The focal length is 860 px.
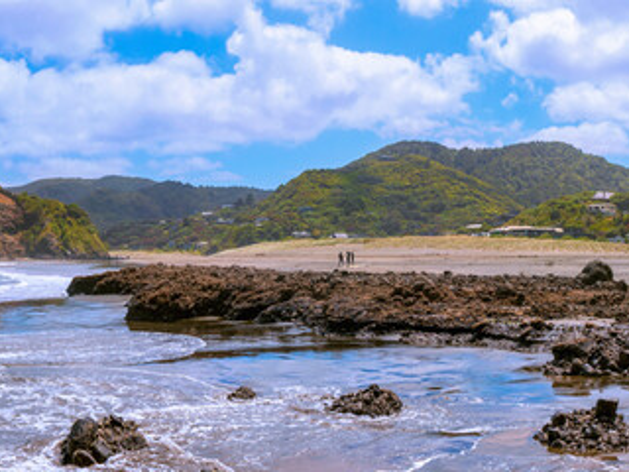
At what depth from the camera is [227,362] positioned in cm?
1158

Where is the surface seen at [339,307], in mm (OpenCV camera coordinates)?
(398, 1287, 15750)

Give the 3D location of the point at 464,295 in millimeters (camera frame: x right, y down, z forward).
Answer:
(2840, 1166, 17474)

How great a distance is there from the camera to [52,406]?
8264mm

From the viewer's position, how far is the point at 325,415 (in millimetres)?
7585

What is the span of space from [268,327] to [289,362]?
492 cm

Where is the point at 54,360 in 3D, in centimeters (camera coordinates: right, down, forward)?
(-368, 178, 1184)

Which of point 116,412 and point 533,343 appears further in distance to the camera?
point 533,343

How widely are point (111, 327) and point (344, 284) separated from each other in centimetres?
584

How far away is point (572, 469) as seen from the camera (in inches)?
218

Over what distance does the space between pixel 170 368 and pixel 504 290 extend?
30.3 feet

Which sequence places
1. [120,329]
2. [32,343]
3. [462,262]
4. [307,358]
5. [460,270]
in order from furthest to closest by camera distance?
[462,262] > [460,270] > [120,329] > [32,343] > [307,358]

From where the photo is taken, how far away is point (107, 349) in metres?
13.4

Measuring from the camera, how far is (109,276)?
89.9 feet

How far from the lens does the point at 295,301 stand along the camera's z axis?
56.6 feet

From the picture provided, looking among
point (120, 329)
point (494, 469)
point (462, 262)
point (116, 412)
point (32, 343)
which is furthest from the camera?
point (462, 262)

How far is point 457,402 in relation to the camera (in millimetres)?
8261

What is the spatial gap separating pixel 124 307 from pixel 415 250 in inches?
2162

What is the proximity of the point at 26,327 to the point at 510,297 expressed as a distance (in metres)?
9.61

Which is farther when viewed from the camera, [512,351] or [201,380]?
[512,351]

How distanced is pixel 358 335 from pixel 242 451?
8.30m

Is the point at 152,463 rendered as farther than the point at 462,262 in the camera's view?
No

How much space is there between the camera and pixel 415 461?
592 centimetres
